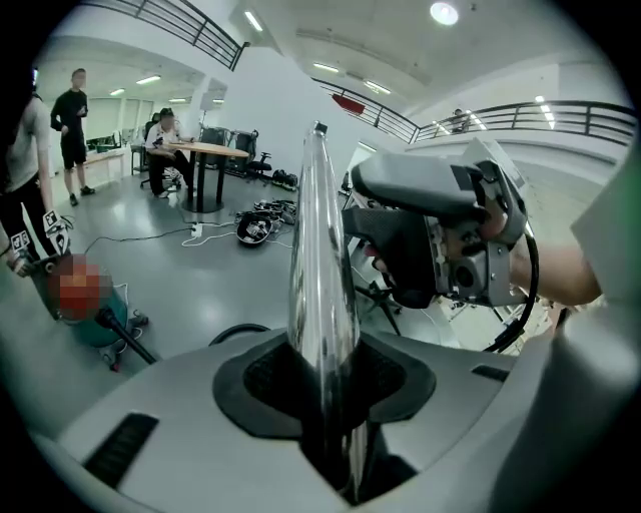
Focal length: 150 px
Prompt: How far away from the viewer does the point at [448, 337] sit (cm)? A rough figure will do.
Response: Roughly 135 cm from the viewpoint.

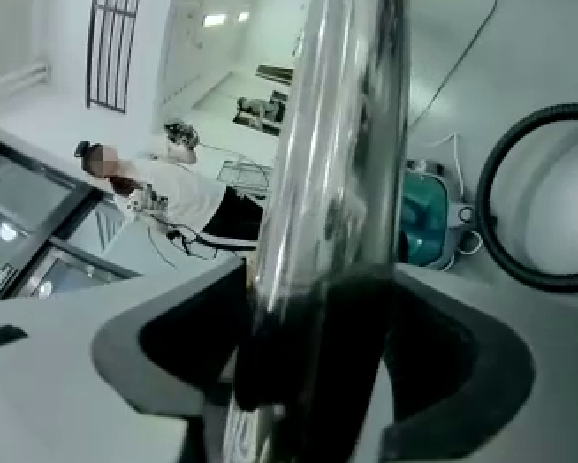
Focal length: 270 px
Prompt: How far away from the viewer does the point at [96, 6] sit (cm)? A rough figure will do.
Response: Roughly 243 cm from the viewpoint.

